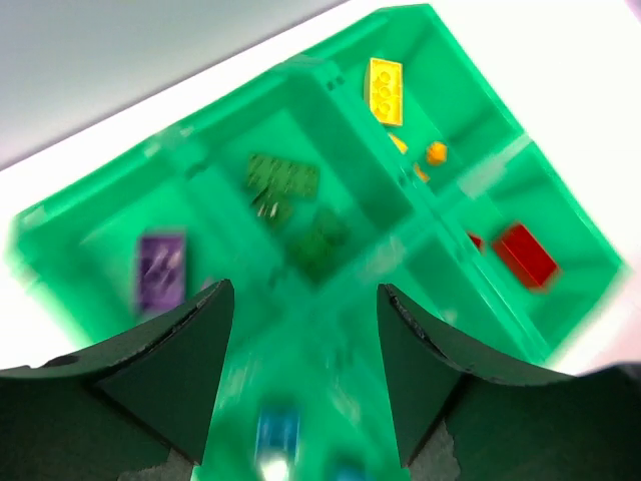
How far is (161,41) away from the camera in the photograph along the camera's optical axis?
11.61 inches

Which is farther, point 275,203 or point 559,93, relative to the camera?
point 559,93

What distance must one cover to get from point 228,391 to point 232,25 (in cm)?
29.2

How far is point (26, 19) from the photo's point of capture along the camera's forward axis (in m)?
0.216

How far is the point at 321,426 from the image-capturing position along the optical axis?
1.069 feet

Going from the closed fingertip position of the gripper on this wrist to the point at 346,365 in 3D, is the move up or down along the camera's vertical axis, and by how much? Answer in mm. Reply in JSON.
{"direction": "down", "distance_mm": 64}

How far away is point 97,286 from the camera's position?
11.68 inches

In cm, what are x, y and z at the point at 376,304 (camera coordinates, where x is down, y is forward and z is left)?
(5.5, 35.4, -5.1)

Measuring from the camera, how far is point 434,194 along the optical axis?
11.83 inches

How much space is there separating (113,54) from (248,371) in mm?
241

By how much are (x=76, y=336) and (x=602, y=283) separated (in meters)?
0.421

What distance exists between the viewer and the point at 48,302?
0.758 ft

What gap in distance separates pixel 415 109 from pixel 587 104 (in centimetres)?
23.2

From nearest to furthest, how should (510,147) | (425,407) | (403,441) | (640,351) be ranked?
(425,407), (403,441), (510,147), (640,351)

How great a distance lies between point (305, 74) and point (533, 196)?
23.2 centimetres

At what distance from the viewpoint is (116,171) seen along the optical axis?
0.284 meters

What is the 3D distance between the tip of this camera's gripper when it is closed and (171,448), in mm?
73

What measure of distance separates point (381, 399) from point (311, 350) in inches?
2.29

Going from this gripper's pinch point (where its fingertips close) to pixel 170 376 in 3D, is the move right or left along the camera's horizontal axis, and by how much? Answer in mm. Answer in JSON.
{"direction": "left", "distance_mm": 27}

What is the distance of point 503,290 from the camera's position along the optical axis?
300mm

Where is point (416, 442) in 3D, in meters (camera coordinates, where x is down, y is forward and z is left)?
(0.045, 0.088, -0.022)

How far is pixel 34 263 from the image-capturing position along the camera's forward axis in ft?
0.761

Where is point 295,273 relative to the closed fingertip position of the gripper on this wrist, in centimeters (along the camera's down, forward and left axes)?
(0.3, 11.7, 1.0)

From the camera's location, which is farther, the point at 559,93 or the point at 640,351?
the point at 559,93

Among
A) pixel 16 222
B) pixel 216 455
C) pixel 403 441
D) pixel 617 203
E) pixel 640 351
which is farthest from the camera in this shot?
pixel 617 203

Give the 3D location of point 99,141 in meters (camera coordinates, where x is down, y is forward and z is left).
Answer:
(-0.085, 0.326, 0.184)

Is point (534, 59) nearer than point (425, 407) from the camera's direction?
No
